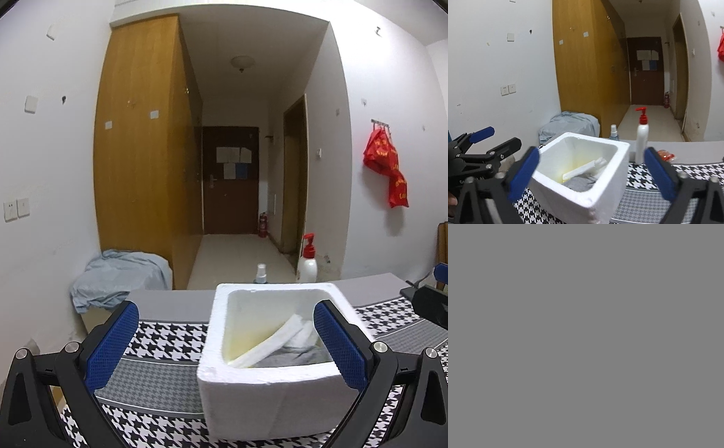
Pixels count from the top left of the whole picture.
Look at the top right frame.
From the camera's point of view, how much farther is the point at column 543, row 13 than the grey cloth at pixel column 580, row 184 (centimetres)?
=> Depth difference is 101.1 centimeters.
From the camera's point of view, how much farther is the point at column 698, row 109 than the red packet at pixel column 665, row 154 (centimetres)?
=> Depth difference is 77.8 centimeters.
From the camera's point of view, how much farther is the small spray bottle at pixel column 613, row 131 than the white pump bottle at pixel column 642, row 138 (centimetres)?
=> Depth difference is 7.9 centimeters.
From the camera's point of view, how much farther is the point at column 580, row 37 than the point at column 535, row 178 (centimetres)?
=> Depth difference is 117.6 centimeters.
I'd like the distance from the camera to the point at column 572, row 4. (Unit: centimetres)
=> About 124.3 centimeters.
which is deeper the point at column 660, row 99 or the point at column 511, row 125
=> The more distant is the point at column 660, row 99.
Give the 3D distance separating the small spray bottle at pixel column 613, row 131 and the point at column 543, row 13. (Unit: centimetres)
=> The distance is about 171.3 centimeters.
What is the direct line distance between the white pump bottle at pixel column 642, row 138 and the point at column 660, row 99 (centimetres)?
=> approx 362.5 centimeters
